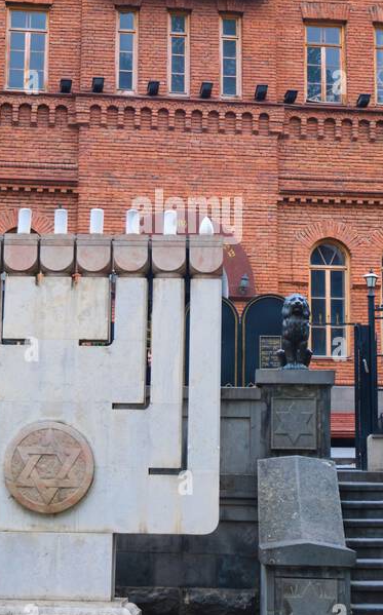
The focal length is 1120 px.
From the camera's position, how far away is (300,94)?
24054 millimetres

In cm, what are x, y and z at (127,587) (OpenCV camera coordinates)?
(-65, 286, 1152)

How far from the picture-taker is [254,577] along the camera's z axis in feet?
38.0

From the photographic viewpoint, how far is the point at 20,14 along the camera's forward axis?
23.8 m

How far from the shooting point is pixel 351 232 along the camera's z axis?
23767mm

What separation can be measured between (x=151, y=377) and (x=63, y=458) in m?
0.99

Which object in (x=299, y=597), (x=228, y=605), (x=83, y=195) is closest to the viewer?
(x=299, y=597)

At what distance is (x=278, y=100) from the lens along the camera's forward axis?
77.6ft

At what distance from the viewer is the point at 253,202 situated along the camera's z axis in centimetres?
2317

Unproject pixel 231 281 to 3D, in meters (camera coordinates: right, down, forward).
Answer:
(0.82, -0.53, 22.80)

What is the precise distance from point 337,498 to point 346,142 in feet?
49.0

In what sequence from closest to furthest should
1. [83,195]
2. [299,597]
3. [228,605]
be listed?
[299,597], [228,605], [83,195]

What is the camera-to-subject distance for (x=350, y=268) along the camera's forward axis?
23.7m

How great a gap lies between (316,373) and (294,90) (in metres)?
13.6

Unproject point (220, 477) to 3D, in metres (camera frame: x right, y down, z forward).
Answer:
(0.29, 1.73, 11.44)

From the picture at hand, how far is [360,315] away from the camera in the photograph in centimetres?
2326

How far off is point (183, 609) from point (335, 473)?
7.35ft

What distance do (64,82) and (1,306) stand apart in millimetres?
14437

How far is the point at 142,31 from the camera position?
932 inches

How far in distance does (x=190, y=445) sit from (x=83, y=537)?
1164 millimetres

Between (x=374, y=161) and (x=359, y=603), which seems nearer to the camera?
(x=359, y=603)

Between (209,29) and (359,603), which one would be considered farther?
(209,29)
